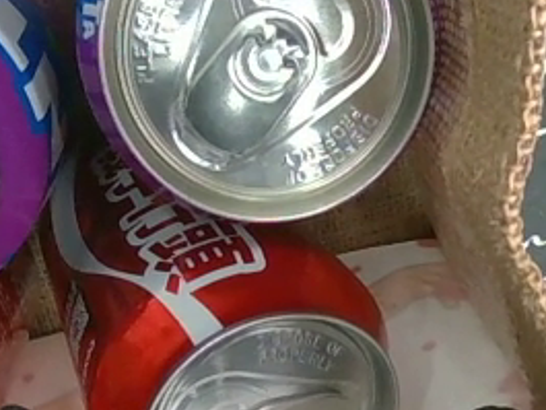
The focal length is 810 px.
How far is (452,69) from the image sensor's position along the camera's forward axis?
0.428ft

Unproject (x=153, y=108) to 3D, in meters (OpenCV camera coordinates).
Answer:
(-0.019, -0.015, 0.136)

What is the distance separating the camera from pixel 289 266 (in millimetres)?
153

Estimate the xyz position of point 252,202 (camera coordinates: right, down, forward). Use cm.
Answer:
(-0.3, 0.0, 14.2)

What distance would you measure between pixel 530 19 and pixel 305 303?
68mm

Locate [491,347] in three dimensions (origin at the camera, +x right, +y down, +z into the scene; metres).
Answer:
(0.050, 0.033, 0.183)

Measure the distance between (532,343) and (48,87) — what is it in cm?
9.8

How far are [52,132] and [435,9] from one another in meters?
0.072

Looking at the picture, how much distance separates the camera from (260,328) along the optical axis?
146 mm

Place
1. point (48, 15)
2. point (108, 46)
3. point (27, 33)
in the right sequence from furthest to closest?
point (48, 15) → point (27, 33) → point (108, 46)

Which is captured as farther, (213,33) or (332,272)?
(332,272)

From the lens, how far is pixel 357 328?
0.488ft

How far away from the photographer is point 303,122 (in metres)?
0.138

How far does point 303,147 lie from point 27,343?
160 mm

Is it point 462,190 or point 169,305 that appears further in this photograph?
point 169,305

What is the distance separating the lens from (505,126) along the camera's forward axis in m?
0.104

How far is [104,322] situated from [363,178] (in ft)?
0.191

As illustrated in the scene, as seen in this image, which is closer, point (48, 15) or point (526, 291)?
point (526, 291)

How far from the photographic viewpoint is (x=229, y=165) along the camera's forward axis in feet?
0.458

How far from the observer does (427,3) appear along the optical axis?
0.134 m

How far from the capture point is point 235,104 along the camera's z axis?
13.6 centimetres

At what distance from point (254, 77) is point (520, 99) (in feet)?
0.162

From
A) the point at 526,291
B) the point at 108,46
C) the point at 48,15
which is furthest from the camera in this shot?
the point at 48,15
